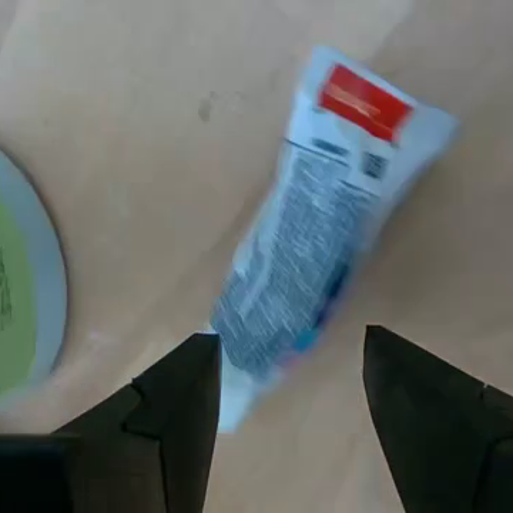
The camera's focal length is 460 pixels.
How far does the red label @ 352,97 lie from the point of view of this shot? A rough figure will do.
about 9 cm
